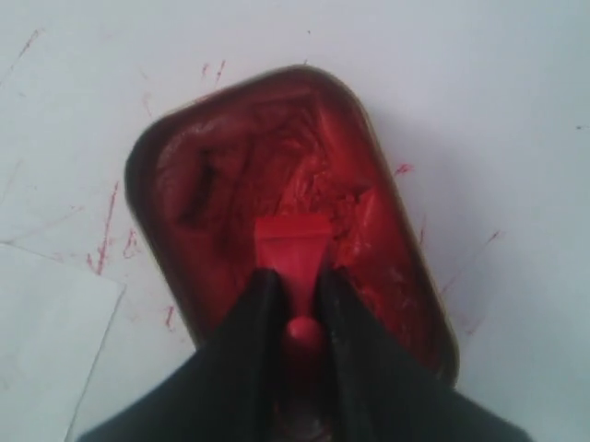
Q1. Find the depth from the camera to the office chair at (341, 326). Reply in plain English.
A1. I can't tell, because I don't see any office chair.

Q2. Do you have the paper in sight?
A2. Yep.

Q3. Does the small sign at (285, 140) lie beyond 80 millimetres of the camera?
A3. I'd need a view that shows the small sign, and this one doesn't.

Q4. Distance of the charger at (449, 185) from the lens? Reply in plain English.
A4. I can't answer that: there isn't a charger in the photo.

